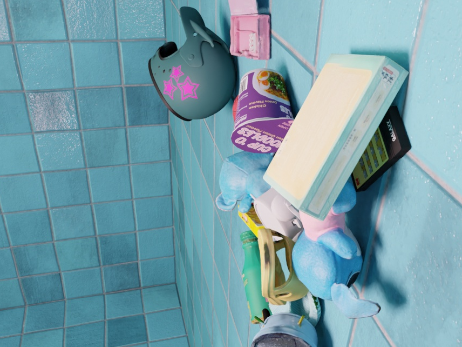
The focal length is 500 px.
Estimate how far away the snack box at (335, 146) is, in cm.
60.9
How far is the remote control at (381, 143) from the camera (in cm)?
61.9
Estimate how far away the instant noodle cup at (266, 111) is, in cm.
90.2
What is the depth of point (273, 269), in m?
0.76
